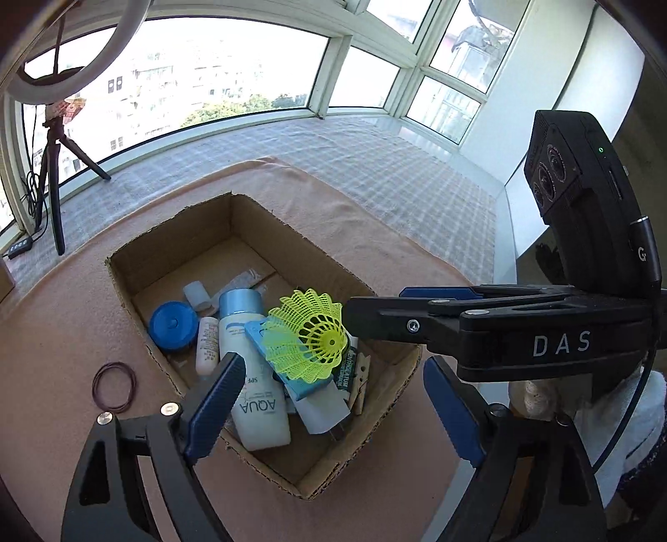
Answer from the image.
How far apart, point to point, are the surface at (420, 277) and the surface at (228, 209)?
I'd say 10.8 in.
Camera distance of the surface at (384, 475)?
Depth: 7.1 in.
Looking from the camera, how much further away is the surface at (420, 277) than the surface at (461, 387)?
The surface at (420, 277) is farther by 11.0 in.
Determine the distance from the surface at (461, 387) to the surface at (137, 405).
It's about 9.5 in.
Which is nearest the camera out of the surface at (228, 209) and the surface at (334, 355)?
The surface at (334, 355) is closest.
Depth to the surface at (500, 101), please.
34.1 in, roughly.
The surface at (137, 405) — depth?
It's roughly 6.1 in from the lens.
